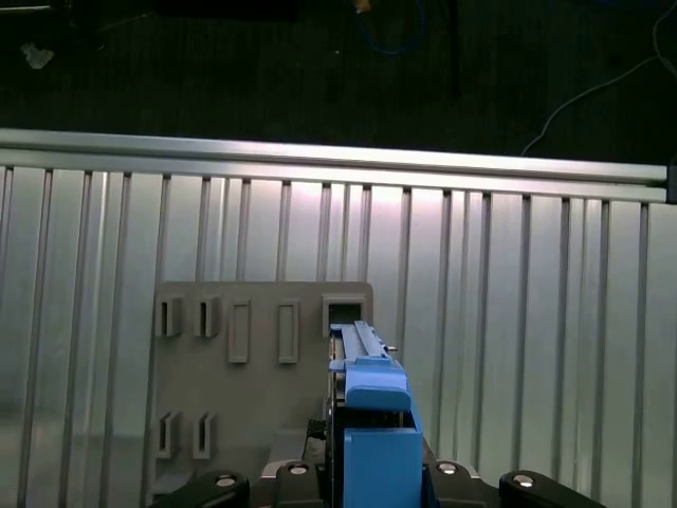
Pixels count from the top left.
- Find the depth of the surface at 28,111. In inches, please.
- Its depth is about 48.5 inches.
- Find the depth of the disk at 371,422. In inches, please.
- Its depth is about 4.5 inches.
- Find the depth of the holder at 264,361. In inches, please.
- Its depth is about 15.6 inches.
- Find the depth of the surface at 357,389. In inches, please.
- Its depth is about 4.4 inches.
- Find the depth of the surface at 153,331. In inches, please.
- Its depth is about 16.0 inches.
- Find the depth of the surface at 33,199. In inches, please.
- Its depth is about 16.1 inches.
